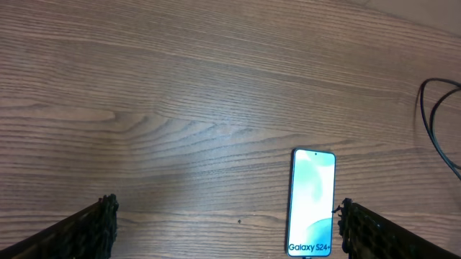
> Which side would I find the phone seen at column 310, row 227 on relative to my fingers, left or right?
I'm going with right.
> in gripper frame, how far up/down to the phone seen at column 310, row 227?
Move 0.212 m down.
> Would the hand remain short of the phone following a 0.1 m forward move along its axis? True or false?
true
